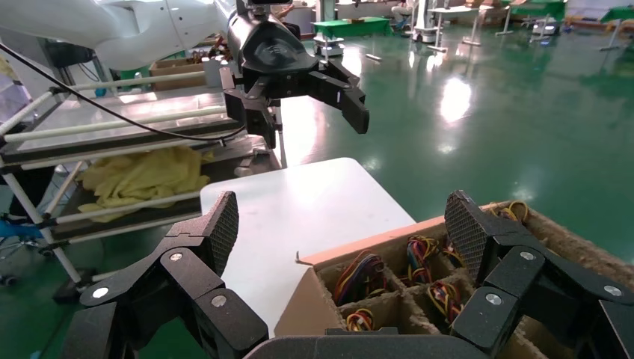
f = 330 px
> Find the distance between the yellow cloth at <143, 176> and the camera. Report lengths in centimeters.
140.8 cm or so.
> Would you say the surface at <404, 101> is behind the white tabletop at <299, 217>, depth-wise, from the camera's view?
Yes
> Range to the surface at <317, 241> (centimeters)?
88.8 cm from the camera.
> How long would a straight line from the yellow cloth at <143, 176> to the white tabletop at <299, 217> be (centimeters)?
Somewhere around 83.8 cm.
